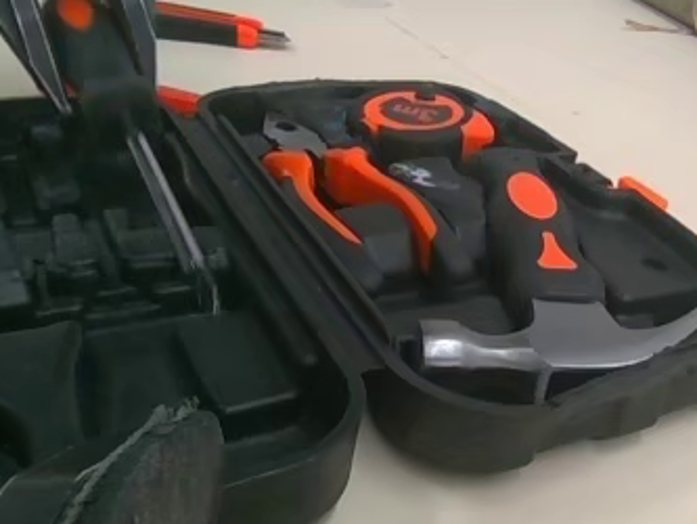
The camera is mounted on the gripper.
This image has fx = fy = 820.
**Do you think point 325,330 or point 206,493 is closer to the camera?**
Point 206,493

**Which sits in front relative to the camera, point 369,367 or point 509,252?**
Point 369,367

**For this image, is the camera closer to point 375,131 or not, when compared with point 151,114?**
No

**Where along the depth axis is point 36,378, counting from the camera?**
About 22 cm

